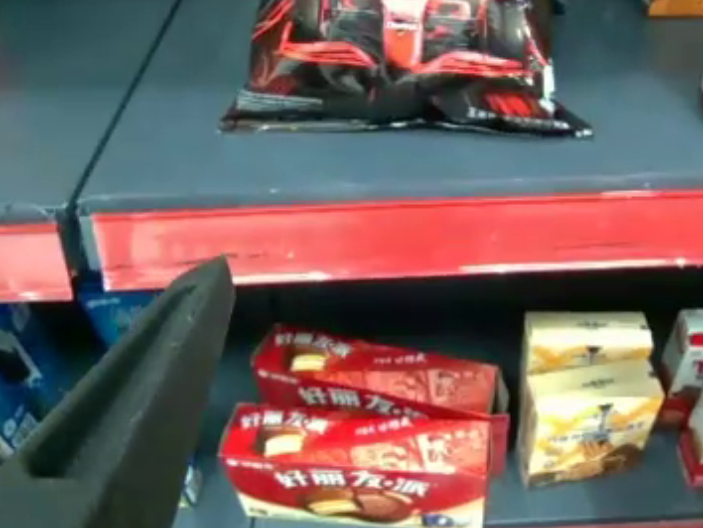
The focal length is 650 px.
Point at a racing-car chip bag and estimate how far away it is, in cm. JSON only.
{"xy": [400, 28], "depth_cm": 31.7}
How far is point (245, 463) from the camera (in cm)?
56.4
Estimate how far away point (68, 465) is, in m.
0.076
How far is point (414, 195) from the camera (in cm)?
32.7
